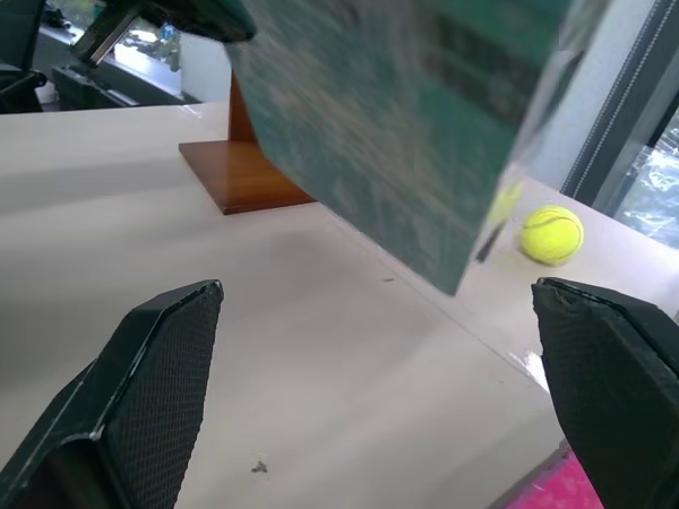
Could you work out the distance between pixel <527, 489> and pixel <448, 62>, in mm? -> 223 millimetres
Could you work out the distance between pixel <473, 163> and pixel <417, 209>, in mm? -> 57 millimetres
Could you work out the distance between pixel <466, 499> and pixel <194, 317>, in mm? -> 232 millimetres
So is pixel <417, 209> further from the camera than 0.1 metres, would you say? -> yes
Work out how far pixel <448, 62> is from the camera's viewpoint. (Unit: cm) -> 14.2 centimetres.
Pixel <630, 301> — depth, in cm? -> About 7.8 centimetres.
